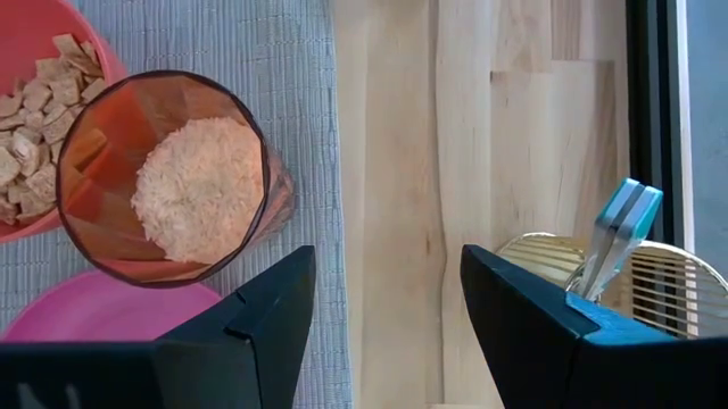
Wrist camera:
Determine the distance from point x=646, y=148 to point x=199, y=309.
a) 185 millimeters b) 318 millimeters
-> b)
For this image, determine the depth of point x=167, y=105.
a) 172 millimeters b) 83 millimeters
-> a)
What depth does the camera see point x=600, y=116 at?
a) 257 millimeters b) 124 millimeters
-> a)
